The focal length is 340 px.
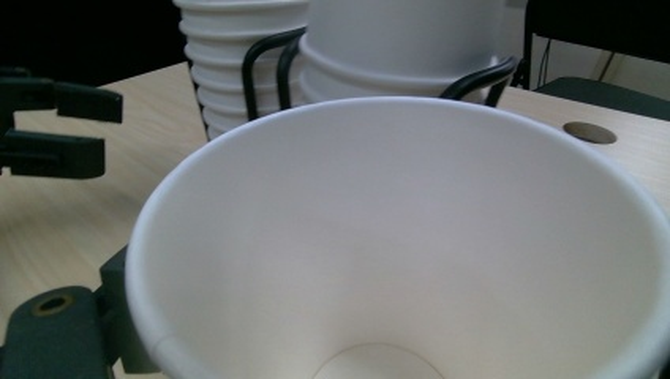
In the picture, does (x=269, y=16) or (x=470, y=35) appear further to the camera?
(x=269, y=16)

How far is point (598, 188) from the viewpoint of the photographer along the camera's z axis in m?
0.063

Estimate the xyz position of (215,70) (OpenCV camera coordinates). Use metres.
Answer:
(-0.068, -0.068, 0.196)

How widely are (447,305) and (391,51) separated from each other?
86 mm

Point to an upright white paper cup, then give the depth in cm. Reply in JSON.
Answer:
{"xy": [411, 237], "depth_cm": 9.8}

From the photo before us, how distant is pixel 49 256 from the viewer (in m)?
0.228

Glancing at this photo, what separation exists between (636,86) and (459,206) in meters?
1.554

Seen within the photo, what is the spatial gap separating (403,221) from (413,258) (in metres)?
0.012

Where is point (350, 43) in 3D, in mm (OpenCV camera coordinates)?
(6, -53, 125)

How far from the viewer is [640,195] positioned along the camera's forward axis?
57mm

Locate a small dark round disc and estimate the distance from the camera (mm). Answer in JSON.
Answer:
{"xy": [590, 130], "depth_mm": 366}

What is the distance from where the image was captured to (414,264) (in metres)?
0.101

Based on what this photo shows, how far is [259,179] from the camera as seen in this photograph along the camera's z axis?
0.082 m

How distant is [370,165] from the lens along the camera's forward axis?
0.300 ft

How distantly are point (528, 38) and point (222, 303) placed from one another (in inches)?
43.86

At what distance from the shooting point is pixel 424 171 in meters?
0.090

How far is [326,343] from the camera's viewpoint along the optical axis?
115 millimetres

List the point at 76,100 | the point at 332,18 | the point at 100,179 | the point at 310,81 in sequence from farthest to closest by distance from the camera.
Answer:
the point at 100,179, the point at 76,100, the point at 310,81, the point at 332,18

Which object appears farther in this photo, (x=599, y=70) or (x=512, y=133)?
(x=599, y=70)
